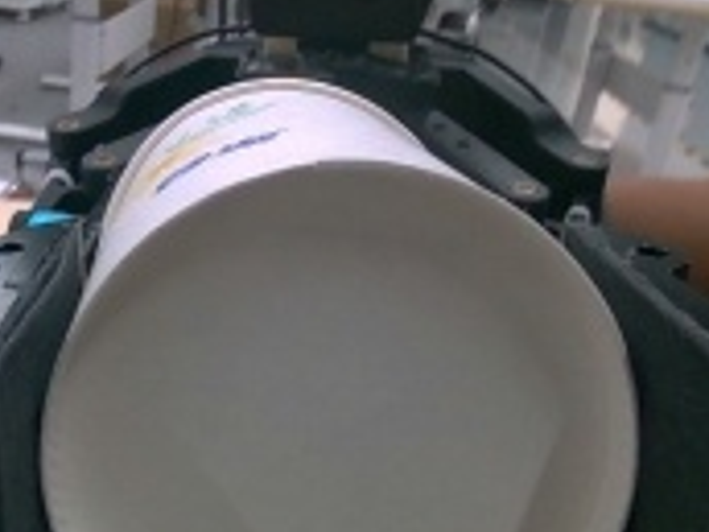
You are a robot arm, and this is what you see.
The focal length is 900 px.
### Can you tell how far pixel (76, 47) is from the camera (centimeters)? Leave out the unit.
255.9

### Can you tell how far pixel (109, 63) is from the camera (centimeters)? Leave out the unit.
273.6

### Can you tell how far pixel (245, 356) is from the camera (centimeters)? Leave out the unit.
8.1

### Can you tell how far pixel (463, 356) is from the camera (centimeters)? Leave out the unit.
8.5

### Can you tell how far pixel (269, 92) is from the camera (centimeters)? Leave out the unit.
13.8

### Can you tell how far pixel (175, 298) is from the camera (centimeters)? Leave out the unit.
7.9

